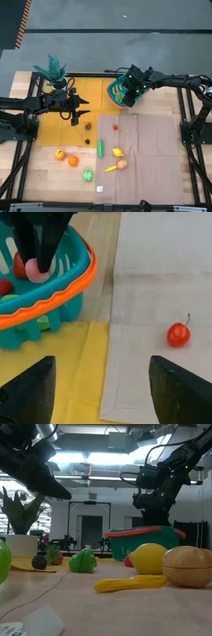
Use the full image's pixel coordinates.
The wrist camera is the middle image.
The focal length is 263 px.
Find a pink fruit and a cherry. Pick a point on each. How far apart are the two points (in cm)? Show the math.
Pink fruit: at (35, 268), depth ≈ 31.6 cm
Cherry: at (179, 333), depth ≈ 28.0 cm
Offset in the image plane ≈ 17.8 cm
Depth offset = 31.6 - 28.0 = 3.6 cm
Straight-line distance = sqrt(offset in the image plane^2 + depth offset^2) = sqrt(17.8^2 + 3.6^2) = 18.2 cm
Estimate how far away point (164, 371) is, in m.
0.09
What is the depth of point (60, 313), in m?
0.32
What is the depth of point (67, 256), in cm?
33.9
